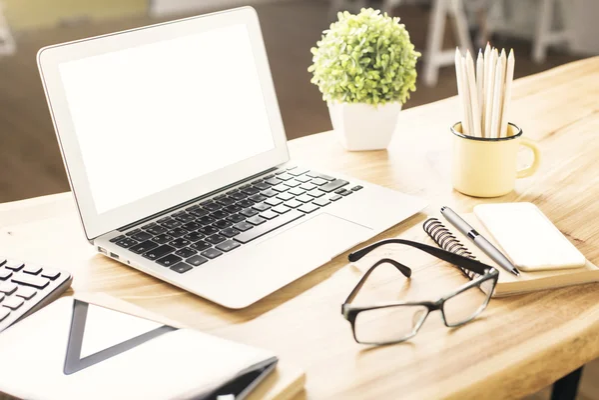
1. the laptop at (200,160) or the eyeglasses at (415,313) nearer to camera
The eyeglasses.
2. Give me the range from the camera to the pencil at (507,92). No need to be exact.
About 108cm.
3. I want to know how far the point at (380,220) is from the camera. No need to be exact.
About 104cm.
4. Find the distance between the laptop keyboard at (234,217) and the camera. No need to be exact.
About 104cm.
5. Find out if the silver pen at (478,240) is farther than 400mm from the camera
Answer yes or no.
Yes.
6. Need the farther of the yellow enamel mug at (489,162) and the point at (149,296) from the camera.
The yellow enamel mug at (489,162).
